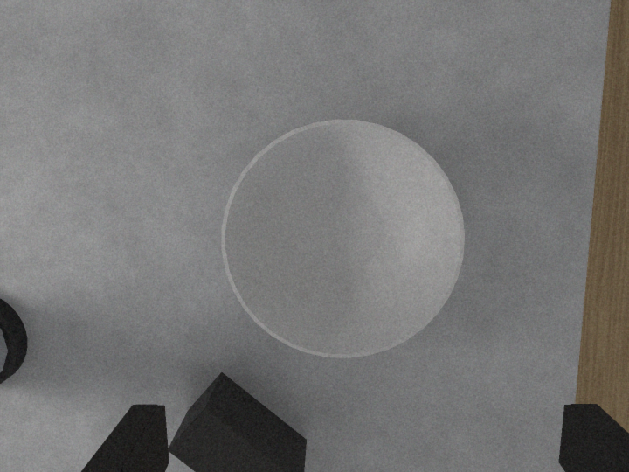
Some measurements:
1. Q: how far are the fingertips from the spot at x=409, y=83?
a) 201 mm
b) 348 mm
b)
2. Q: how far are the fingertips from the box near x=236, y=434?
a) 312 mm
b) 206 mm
a)
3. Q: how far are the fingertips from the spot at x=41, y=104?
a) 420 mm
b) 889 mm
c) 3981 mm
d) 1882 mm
a)
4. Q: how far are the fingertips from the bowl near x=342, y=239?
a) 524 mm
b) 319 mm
b)
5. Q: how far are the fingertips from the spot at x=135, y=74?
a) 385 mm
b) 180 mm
a)
